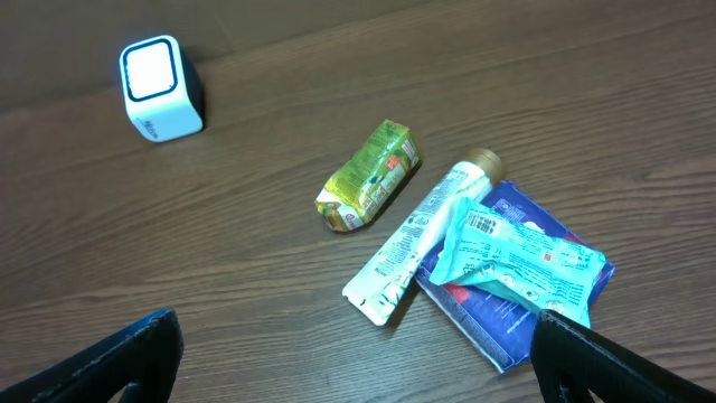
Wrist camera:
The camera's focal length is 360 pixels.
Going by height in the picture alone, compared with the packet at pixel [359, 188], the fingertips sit lower.
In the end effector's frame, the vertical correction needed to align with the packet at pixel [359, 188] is 8.0 cm down.
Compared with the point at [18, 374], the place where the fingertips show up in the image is higher.
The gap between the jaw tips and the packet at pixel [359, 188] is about 29.8 cm.
